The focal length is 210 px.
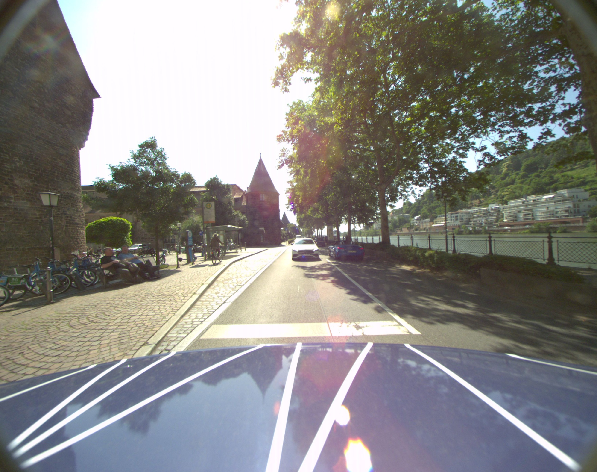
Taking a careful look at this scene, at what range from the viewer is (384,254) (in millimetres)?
13866

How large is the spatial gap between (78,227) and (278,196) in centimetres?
3611

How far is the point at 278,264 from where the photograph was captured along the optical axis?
42.1 ft

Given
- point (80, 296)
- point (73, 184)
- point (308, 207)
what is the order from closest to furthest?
point (80, 296) < point (73, 184) < point (308, 207)

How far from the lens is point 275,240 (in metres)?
46.3

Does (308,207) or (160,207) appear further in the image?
(308,207)

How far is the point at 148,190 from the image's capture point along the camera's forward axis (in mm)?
9732

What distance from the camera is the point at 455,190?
14.2 metres

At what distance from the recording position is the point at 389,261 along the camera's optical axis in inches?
509

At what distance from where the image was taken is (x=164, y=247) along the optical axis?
43.7 m

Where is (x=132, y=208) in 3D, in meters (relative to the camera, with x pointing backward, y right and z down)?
(-9.52, -7.58, -1.33)

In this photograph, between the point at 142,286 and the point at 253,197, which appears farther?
the point at 253,197

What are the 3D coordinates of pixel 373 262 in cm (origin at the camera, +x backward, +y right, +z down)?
(-1388, 490, 159)

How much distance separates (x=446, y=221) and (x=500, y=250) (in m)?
3.34

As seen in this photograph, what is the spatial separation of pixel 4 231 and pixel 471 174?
27945 millimetres

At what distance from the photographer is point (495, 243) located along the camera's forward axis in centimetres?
1030

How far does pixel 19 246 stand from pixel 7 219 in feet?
5.14

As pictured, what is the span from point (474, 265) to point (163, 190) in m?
13.5

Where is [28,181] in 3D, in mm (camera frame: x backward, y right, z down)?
(-12406, -16063, -3352)

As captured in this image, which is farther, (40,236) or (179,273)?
(40,236)

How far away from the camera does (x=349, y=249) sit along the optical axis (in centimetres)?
1228

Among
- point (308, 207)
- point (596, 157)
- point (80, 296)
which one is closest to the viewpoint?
point (596, 157)

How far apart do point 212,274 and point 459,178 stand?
1626 cm
